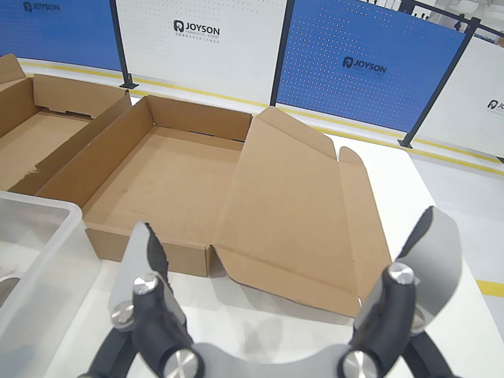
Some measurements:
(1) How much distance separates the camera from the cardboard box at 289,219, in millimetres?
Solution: about 334 mm
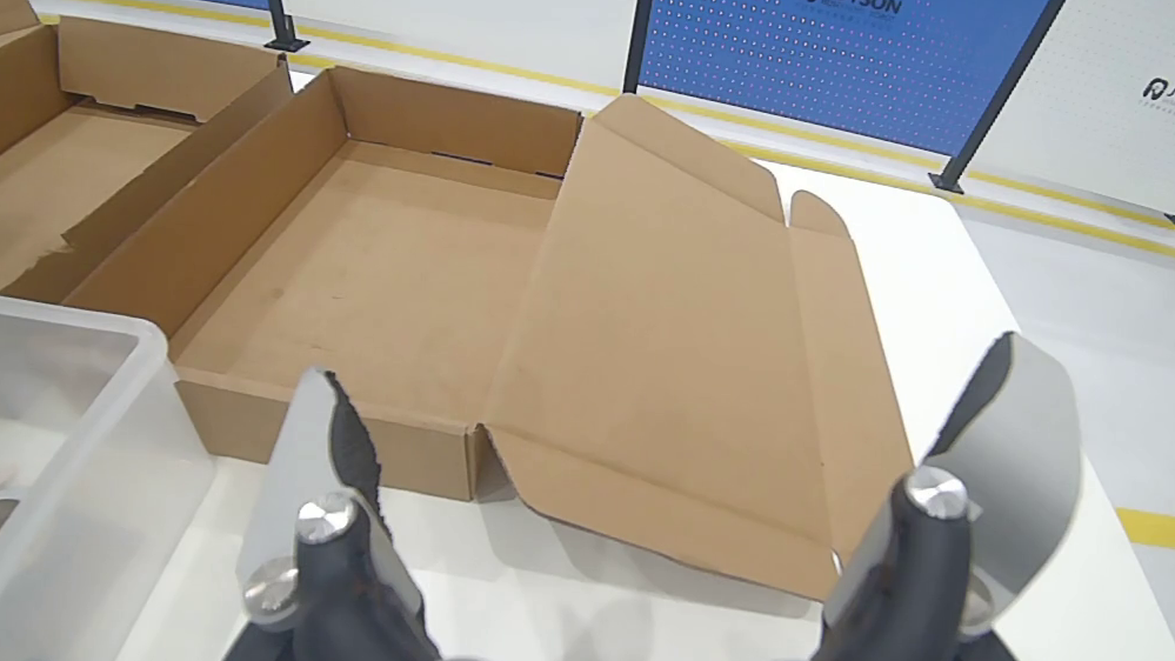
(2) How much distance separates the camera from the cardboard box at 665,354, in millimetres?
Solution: about 336 mm
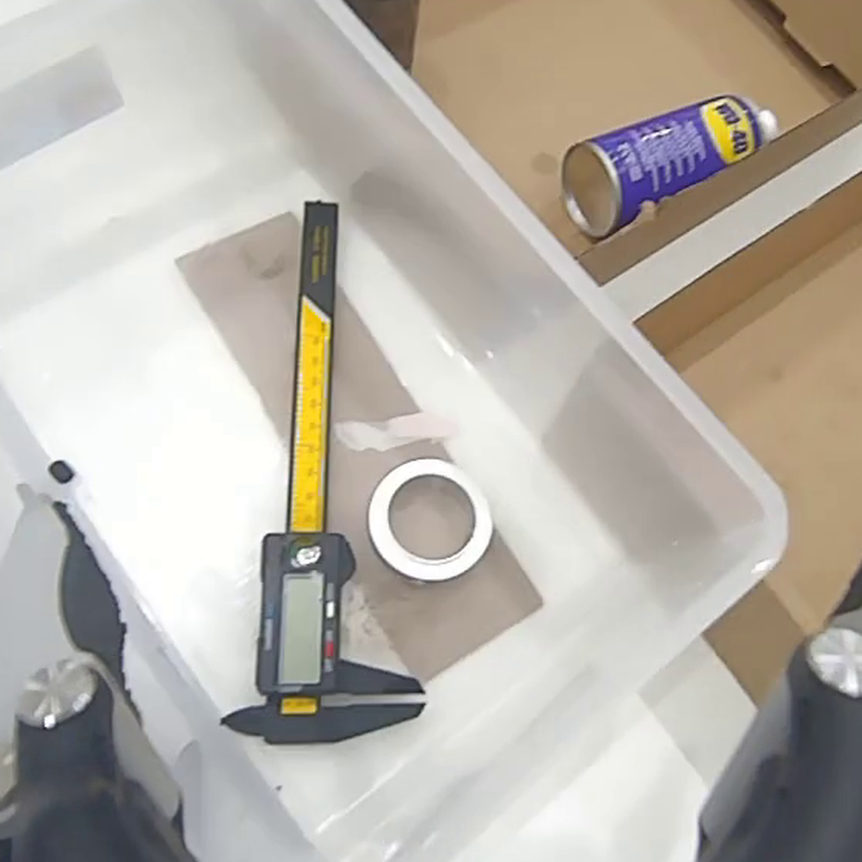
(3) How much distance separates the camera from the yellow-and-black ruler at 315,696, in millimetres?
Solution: about 269 mm
